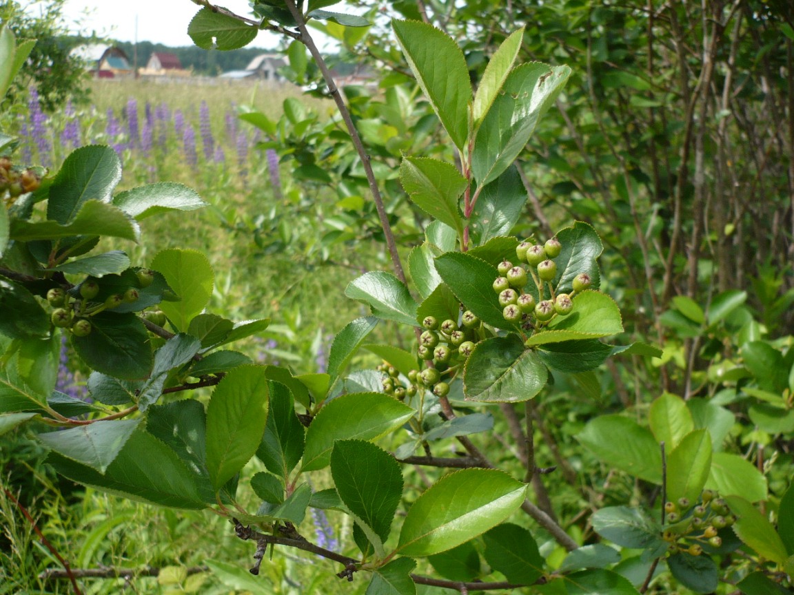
What's the camera depth reading for the point at column 22, row 306 (inches)? No need to be exact. Digits only. 18
How far from the camera would you say the green leaf at column 139, row 474 is (inches)? No need to be exact. Digits only. 18
depth from camera for the cluster of green fruit at column 88, row 304
I need it in inches. No need to be exact. Digits only. 19
Need depth of the point at column 793, row 509 from the camera. I need it in inches. No need to be exact. Digits only. 21
Can you estimate how far the green leaf at column 139, row 474 is from the cluster of green fruit at column 88, row 304 (inches)? No need to be exact. Digits only. 3
